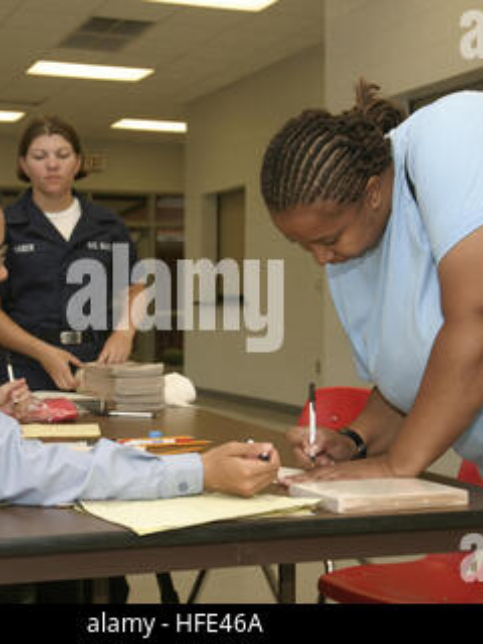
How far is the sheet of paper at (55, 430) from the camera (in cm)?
210.9
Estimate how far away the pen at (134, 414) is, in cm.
248.8
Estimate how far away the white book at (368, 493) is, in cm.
133.6
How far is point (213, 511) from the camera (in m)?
1.304
